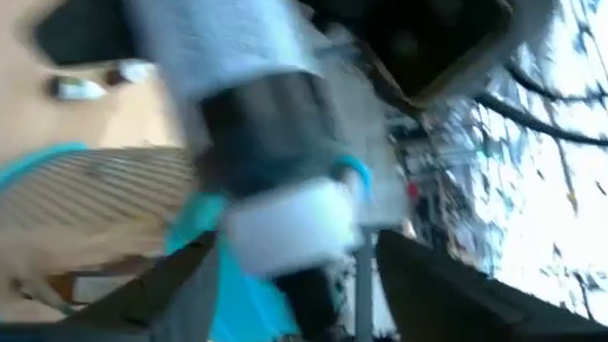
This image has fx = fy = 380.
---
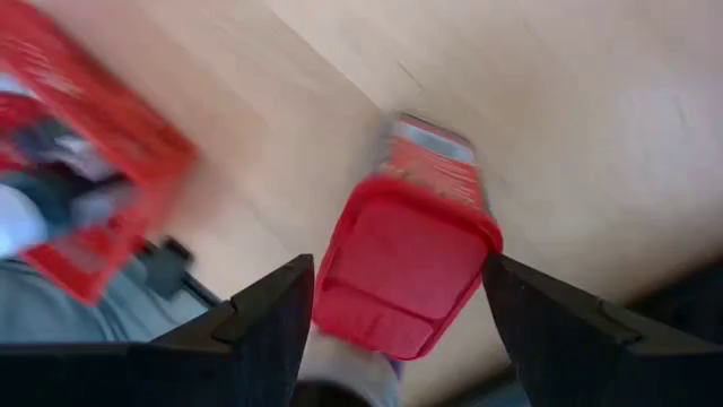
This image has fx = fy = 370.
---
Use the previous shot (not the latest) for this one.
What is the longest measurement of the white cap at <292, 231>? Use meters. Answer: 0.03
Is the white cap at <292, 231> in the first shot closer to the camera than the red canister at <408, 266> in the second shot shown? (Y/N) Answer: Y
